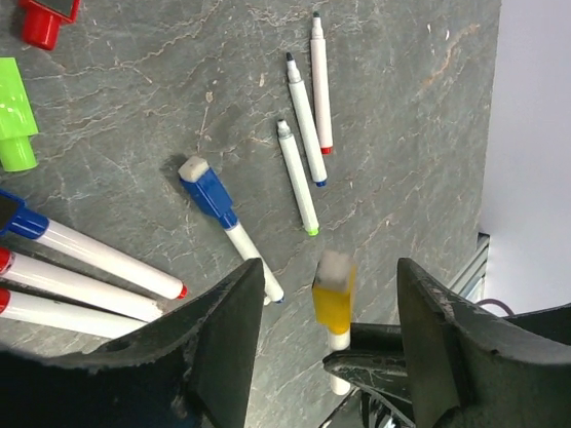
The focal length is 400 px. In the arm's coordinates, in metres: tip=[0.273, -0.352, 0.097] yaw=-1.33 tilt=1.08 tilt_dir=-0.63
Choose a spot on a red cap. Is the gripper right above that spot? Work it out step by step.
Red cap: at (42, 24)
Spot straight below the gripper: (185, 226)
Offset right in the picture ≈ -0.052 m
Offset up in the picture ≈ 0.084 m
Picture right, in the arm's axes = (cos(yaw), sin(yaw)) = (cos(-1.33), sin(-1.33)) = (0.238, -0.971)
Picture up, in the arm's axes = (-sin(yaw), cos(yaw)) = (0.971, 0.238)
Move = offset right * picture right + offset up * picture up = -0.052 * (0.238, -0.971) + 0.084 * (0.971, 0.238) = (0.069, 0.070) m
Goal = tip + move = (0.273, -0.352) + (0.069, 0.070) = (0.342, -0.282) m
Length of the move = sqrt(0.069^2 + 0.070^2) = 0.098 m
Lined up (within 0.02 m)? 0.098 >= 0.02, so no
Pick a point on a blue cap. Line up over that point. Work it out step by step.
Blue cap: at (208, 193)
Spot straight below the gripper: (185, 226)
Offset right in the picture ≈ 0.006 m
Offset up in the picture ≈ 0.017 m
Picture right, in the arm's axes = (cos(yaw), sin(yaw)) = (cos(-1.33), sin(-1.33)) = (0.238, -0.971)
Picture up, in the arm's axes = (-sin(yaw), cos(yaw)) = (0.971, 0.238)
Move = offset right * picture right + offset up * picture up = 0.006 * (0.238, -0.971) + 0.017 * (0.971, 0.238) = (0.018, -0.002) m
Goal = tip + move = (0.273, -0.352) + (0.018, -0.002) = (0.291, -0.354) m
Length of the move = sqrt(0.018^2 + (-0.002)^2) = 0.018 m
Already lined up (within 0.02 m)? 0.018 < 0.02, so yes
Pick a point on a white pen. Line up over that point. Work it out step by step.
White pen: at (298, 88)
Spot straight below the gripper: (185, 226)
Offset right in the picture ≈ 0.077 m
Offset up in the picture ≈ 0.066 m
Picture right, in the arm's axes = (cos(yaw), sin(yaw)) = (cos(-1.33), sin(-1.33)) = (0.238, -0.971)
Picture up, in the arm's axes = (-sin(yaw), cos(yaw)) = (0.971, 0.238)
Move = offset right * picture right + offset up * picture up = 0.077 * (0.238, -0.971) + 0.066 * (0.971, 0.238) = (0.082, -0.059) m
Goal = tip + move = (0.273, -0.352) + (0.082, -0.059) = (0.355, -0.411) m
Length of the move = sqrt(0.082^2 + (-0.059)^2) = 0.101 m
Already lined up (within 0.02 m)? 0.101 >= 0.02, so no
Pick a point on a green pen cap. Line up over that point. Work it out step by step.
Green pen cap: at (16, 119)
Spot straight below the gripper: (185, 226)
Offset right in the picture ≈ -0.064 m
Offset up in the picture ≈ 0.054 m
Picture right, in the arm's axes = (cos(yaw), sin(yaw)) = (cos(-1.33), sin(-1.33)) = (0.238, -0.971)
Picture up, in the arm's axes = (-sin(yaw), cos(yaw)) = (0.971, 0.238)
Move = offset right * picture right + offset up * picture up = -0.064 * (0.238, -0.971) + 0.054 * (0.971, 0.238) = (0.037, 0.075) m
Goal = tip + move = (0.273, -0.352) + (0.037, 0.075) = (0.310, -0.277) m
Length of the move = sqrt(0.037^2 + 0.075^2) = 0.084 m
Already lined up (within 0.02 m)? 0.084 >= 0.02, so no
